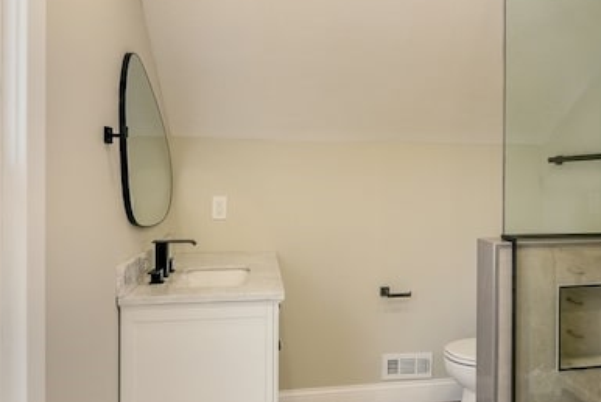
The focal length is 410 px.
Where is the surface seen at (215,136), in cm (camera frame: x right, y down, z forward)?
(-46, -36, 231)

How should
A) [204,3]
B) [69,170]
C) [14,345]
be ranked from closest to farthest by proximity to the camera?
[14,345] < [69,170] < [204,3]

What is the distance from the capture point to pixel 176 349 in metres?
1.54

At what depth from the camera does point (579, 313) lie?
5.03 feet

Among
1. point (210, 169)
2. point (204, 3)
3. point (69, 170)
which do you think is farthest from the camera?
point (210, 169)

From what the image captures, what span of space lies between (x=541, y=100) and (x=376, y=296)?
4.50 ft

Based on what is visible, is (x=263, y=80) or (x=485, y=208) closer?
(x=263, y=80)

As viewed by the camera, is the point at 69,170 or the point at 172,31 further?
the point at 172,31

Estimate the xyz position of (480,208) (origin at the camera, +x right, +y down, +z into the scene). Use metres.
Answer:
(1.11, 0.04, 2.43)

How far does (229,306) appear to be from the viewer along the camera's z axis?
1.54 meters

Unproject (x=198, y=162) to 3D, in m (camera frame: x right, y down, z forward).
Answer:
(-0.55, -0.22, 2.32)

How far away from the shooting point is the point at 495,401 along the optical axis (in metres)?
1.48

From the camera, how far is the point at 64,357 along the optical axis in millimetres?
1097

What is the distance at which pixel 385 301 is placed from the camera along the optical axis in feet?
7.94

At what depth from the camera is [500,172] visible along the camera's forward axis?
8.00ft

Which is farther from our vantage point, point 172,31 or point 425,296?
point 425,296

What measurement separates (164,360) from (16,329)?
2.28ft

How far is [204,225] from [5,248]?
1422 millimetres

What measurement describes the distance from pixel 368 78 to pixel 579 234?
1202mm

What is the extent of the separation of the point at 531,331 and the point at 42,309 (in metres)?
1.55

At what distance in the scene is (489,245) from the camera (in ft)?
4.92

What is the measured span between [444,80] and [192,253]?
5.39ft

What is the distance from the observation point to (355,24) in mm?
1859
